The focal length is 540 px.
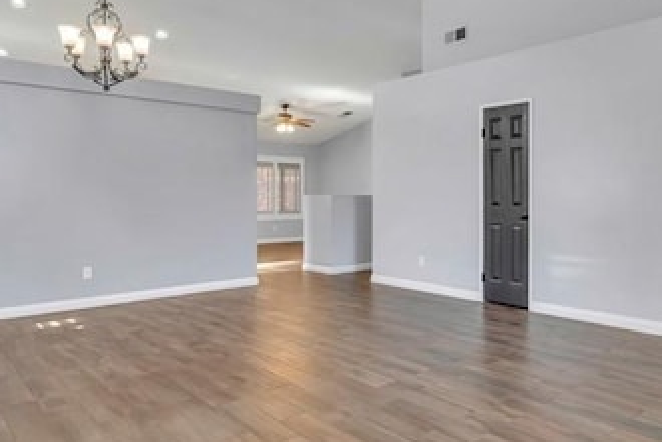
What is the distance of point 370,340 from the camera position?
4.33 metres

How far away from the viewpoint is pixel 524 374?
132 inches

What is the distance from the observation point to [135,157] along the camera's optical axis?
630cm

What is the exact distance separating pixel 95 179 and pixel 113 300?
128cm

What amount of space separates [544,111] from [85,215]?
4.78m

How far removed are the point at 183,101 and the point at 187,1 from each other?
1334mm

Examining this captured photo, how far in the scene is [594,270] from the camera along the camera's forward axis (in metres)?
4.52

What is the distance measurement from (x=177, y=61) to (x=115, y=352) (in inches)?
231

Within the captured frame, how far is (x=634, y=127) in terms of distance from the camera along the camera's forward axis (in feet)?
13.6

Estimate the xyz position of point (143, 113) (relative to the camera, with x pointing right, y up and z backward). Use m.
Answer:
(-2.01, 1.21, -6.32)

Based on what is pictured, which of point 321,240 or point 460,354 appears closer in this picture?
point 460,354

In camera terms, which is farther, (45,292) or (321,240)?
(321,240)

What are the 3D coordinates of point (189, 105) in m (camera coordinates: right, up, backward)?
(-1.59, 1.37, -6.59)

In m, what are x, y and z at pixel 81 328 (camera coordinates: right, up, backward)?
(-2.09, -0.91, -5.12)

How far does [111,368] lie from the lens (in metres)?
3.94

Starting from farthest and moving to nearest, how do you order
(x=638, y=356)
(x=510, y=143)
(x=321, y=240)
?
(x=321, y=240), (x=510, y=143), (x=638, y=356)

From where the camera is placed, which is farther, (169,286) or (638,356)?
(169,286)

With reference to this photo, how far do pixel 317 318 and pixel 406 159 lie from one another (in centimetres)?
235

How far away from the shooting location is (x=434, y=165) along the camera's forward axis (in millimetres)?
6110

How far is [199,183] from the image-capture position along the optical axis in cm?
672

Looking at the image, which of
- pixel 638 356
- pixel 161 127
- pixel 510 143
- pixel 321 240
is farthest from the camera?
pixel 321 240

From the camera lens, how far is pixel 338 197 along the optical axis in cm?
825

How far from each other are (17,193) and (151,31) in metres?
3.23
